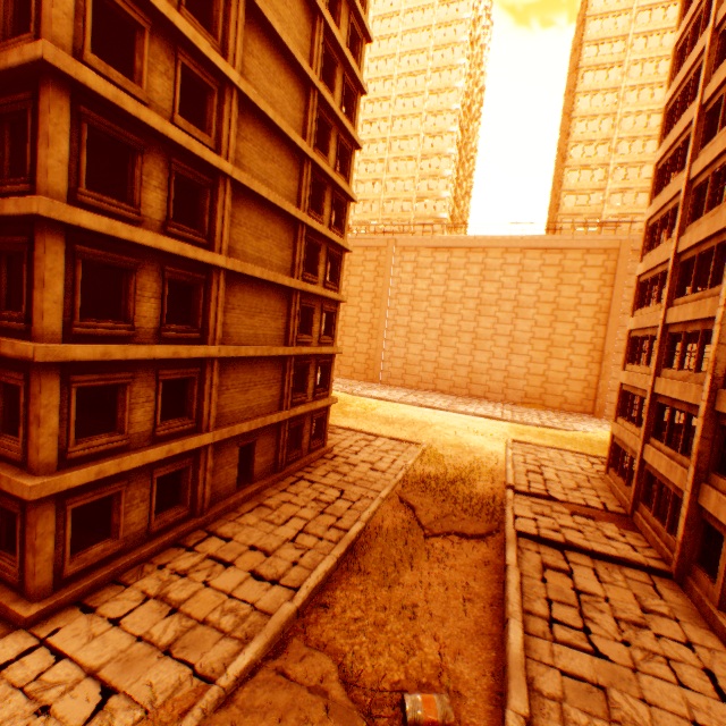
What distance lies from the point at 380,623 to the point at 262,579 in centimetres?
367

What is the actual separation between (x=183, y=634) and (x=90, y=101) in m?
12.7

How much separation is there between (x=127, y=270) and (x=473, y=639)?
43.4ft

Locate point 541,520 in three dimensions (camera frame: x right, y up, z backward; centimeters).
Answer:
(748, -657, -1519)

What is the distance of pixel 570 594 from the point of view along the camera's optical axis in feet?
34.8

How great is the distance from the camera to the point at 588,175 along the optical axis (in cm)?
4597

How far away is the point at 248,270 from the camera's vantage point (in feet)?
44.9

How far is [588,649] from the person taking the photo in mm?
8695

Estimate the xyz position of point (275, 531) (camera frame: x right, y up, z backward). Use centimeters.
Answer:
(-321, -616, -1327)

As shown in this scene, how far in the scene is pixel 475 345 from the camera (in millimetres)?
42719

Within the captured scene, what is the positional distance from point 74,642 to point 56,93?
12037mm

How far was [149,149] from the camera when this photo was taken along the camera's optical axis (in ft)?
32.7

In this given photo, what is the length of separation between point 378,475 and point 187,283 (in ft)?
43.9

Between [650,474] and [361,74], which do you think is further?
[361,74]

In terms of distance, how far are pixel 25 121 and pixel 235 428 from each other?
10.3 meters

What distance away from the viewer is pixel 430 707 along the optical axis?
6695 mm

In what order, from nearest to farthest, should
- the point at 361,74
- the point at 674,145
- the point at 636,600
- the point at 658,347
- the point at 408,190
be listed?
the point at 636,600, the point at 658,347, the point at 674,145, the point at 361,74, the point at 408,190

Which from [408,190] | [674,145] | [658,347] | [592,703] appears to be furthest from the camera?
[408,190]

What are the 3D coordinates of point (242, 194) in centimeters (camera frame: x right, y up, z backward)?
(-447, 623, -1343)

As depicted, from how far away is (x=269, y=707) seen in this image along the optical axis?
6734 mm

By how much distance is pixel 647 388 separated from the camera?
16688mm

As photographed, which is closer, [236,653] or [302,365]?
[236,653]

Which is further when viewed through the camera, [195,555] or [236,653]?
[195,555]
